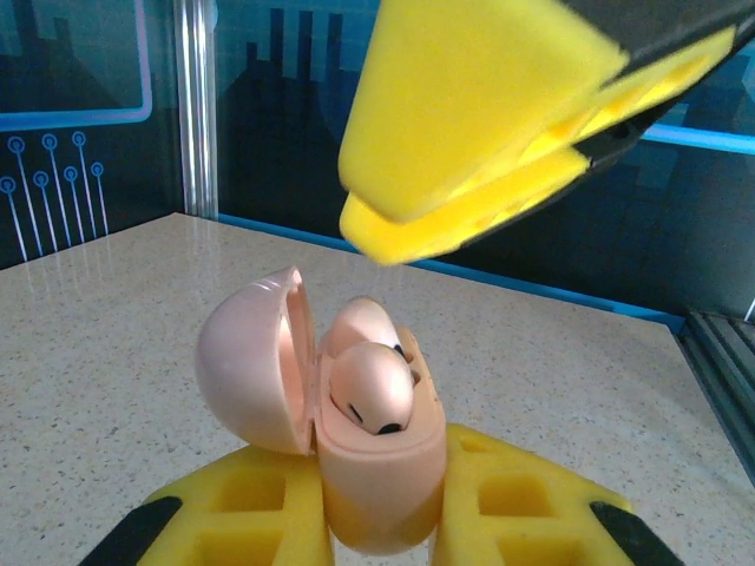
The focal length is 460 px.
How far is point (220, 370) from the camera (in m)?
0.064
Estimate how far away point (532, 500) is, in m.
0.067
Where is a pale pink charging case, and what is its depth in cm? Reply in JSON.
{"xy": [263, 374], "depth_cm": 6.2}
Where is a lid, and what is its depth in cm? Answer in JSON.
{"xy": [255, 347], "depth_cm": 6.4}
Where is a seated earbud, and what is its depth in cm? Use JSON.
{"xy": [371, 376], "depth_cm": 6.8}
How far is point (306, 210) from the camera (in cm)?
71.3
